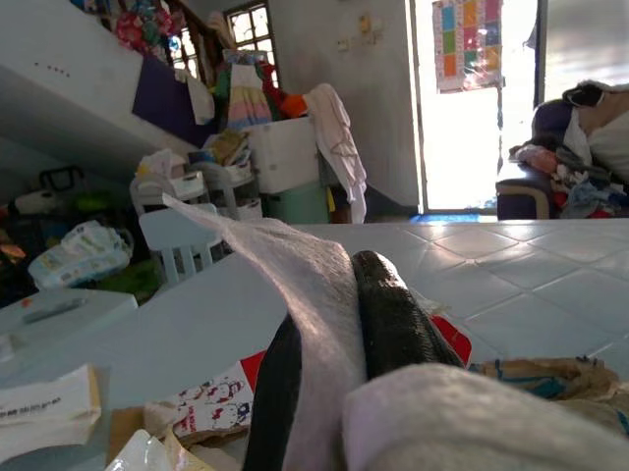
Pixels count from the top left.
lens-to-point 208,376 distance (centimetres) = 39
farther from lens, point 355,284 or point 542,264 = point 542,264
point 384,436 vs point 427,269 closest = point 384,436
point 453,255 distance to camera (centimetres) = 60
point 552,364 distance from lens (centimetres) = 30
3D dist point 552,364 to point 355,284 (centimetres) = 29
